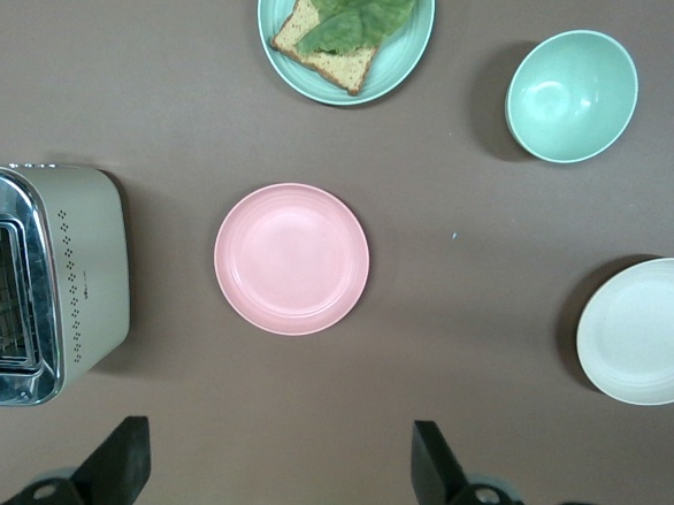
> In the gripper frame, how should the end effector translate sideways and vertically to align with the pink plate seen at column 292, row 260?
1.3 centimeters to the left; 4.6 centimeters up
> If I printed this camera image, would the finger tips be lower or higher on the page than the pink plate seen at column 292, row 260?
lower
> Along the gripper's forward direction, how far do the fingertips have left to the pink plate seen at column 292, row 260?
43.1 centimeters
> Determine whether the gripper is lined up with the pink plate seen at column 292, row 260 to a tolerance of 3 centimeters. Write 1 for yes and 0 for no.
0
